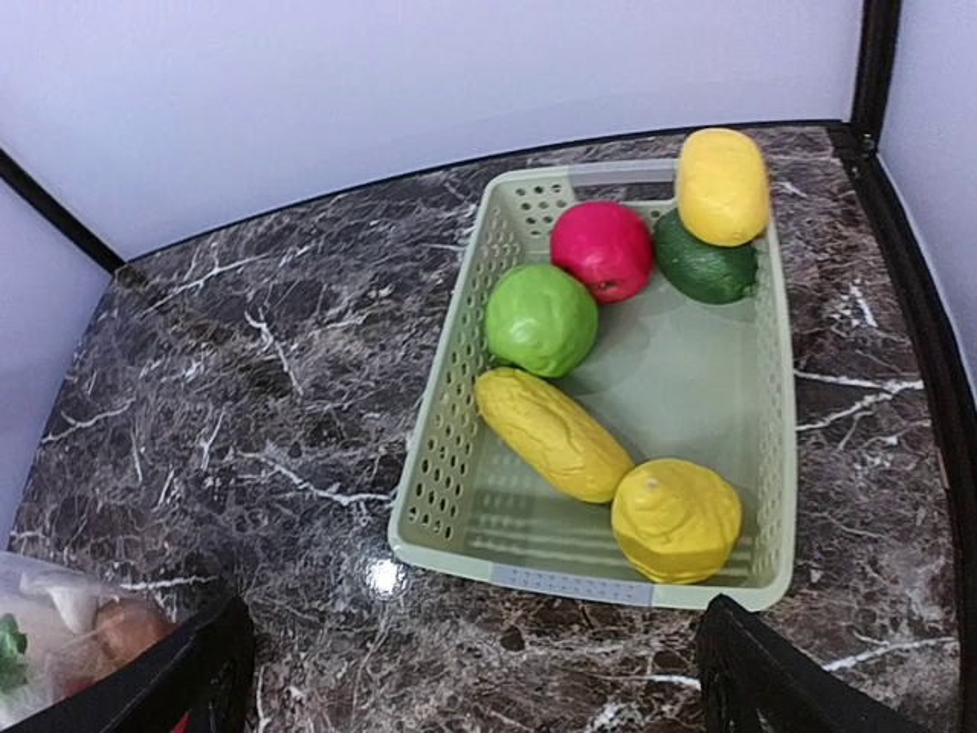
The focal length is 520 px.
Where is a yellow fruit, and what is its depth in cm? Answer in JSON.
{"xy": [541, 423], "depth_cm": 31.4}
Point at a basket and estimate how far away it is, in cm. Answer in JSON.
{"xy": [683, 377], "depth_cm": 34.4}
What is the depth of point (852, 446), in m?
0.280
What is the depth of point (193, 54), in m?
0.470
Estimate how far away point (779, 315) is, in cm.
25.7
